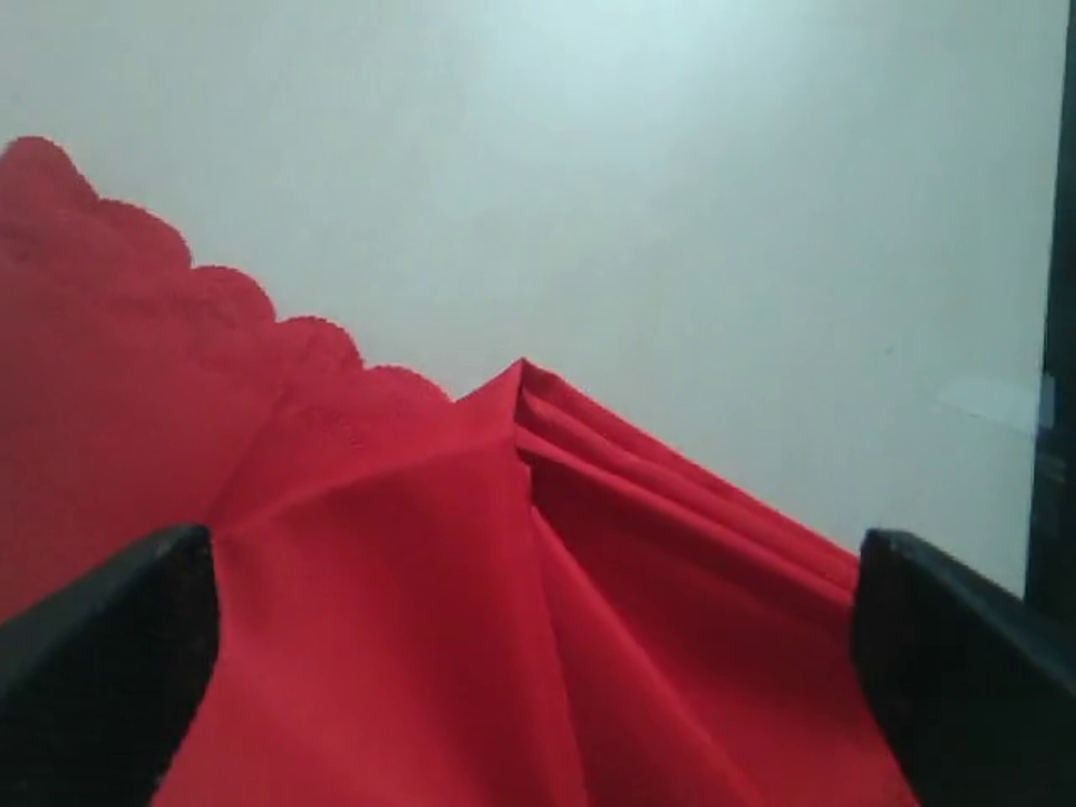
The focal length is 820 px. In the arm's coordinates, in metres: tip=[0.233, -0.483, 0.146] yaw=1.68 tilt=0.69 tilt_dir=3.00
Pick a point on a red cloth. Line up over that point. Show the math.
Red cloth: at (506, 607)
Spot straight below the gripper: (457, 607)
Error right in the picture ≈ 0.013 m
Error up in the picture ≈ 0.001 m
Picture right, in the arm's axes = (cos(yaw), sin(yaw)) = (cos(1.68), sin(1.68)) = (-0.109, 0.994)
Picture up, in the arm's axes = (-sin(yaw), cos(yaw)) = (-0.994, -0.109)
Move = error right × picture right + error up × picture up = 0.013 × (-0.109, 0.994) + 0.001 × (-0.994, -0.109) = (-0.002, 0.013) m
Target = tip + move = (0.233, -0.483) + (-0.002, 0.013) = (0.231, -0.470) m
Length of the move = √((-0.002)² + 0.013²) = 0.013 m
Lined up to begin with (within 0.02 m)? 0.013 < 0.02, so yes
